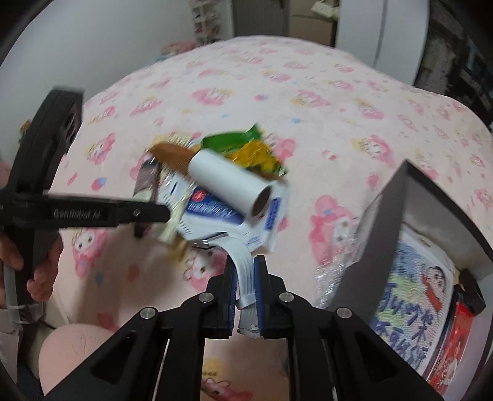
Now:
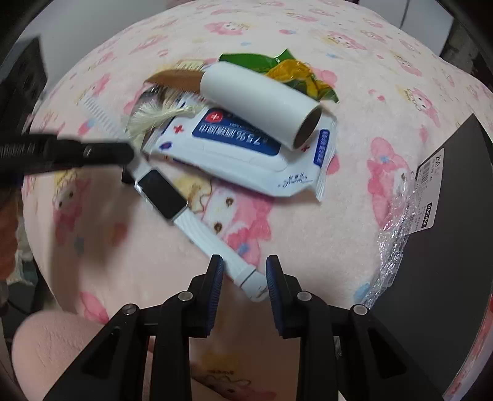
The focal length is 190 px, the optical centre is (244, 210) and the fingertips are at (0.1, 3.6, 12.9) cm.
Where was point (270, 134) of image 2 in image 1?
[236, 210]
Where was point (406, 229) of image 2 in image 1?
[343, 264]
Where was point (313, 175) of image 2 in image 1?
[264, 238]
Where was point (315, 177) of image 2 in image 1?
[266, 238]
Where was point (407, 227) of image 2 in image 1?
[344, 262]
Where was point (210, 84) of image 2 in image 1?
[195, 171]
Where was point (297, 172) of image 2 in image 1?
[255, 235]
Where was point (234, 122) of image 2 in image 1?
[213, 199]
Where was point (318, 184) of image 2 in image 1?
[270, 241]
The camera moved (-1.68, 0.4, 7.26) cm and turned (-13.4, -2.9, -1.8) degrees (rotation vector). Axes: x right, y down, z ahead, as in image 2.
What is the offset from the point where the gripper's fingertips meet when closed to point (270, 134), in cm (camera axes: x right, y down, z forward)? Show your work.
In image 1: (236, 210)
Lens distortion: too large to triangulate
Depth by eye ≈ 13.1 cm
Right of the camera ≈ 2.0 cm
Down from the camera ≈ -5.6 cm
From the fingertips = (right, down, depth) - fingertips = (2.0, -5.6, 13.1) - (0.1, 3.6, 12.9) = (1.9, -9.2, 0.2) cm
Would the fingertips close on that exact spot? no
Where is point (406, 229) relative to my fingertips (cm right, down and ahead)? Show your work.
In image 1: (343, 264)
Lens distortion: too large to triangulate
Depth by eye ≈ 11.5 cm
Right of the camera ≈ 13.6 cm
Down from the camera ≈ 1.6 cm
From the fingertips = (right, down, depth) - fingertips = (13.6, 1.6, 11.5) - (0.1, 3.6, 12.9) = (13.5, -2.0, -1.4) cm
Would the fingertips close on that exact spot? no
